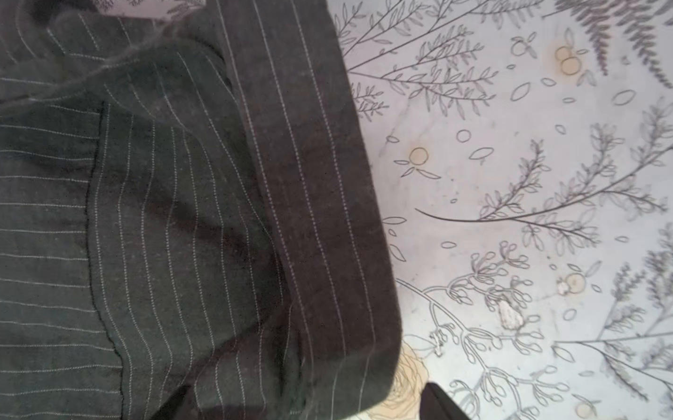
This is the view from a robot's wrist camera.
Seen from the camera, point (659, 399) lies at a depth of 15.4 centimetres.
The range from the camera to point (216, 197) is 14.7 centimetres.
The distance between the camera and point (606, 328) comes out to 15.5 centimetres.
Relative to the camera, point (395, 130) sits at a depth of 15.7 centimetres.
Point (223, 262) is at a depth of 14.5 centimetres.
From where the picture was taken, point (406, 252) is about 15.5 centimetres away.
Point (584, 192) has a depth from the camera of 15.7 centimetres.
